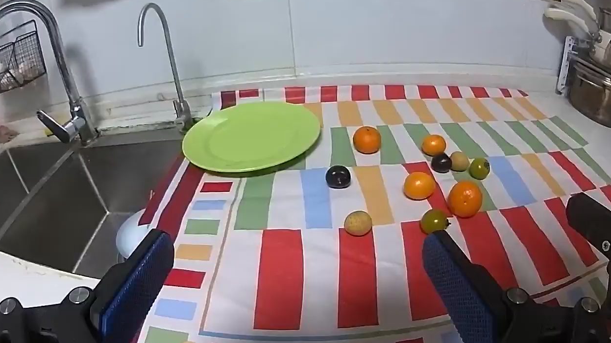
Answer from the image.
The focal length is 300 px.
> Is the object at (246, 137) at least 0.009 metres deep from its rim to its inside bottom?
Yes.
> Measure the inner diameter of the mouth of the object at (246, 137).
Around 0.191 metres.
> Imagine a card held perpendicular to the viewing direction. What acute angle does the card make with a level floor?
Around 54°.
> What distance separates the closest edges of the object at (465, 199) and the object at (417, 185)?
Around 0.024 metres.
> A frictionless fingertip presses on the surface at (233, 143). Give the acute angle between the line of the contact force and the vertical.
Around 2°.
